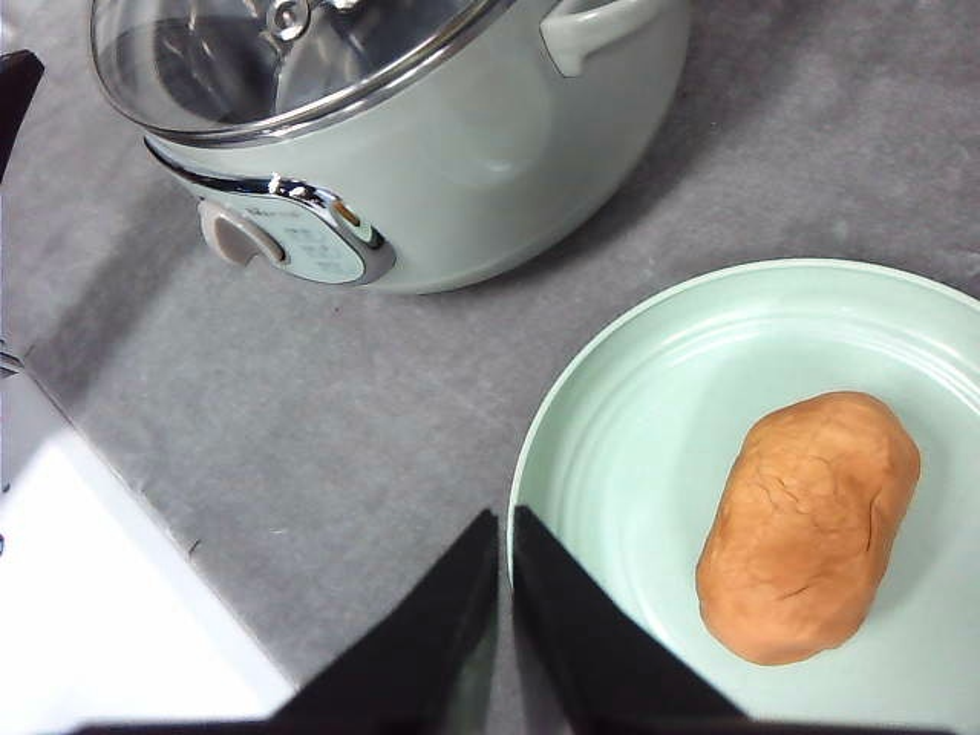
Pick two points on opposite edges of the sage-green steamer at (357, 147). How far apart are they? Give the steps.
Actual span ≈ 20.6 cm
Endpoints: (147, 147), (645, 147)
Span in pixels = 645 - 147 = 498 px
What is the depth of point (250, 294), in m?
0.404
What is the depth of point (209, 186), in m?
0.271
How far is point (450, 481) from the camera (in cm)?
31.4
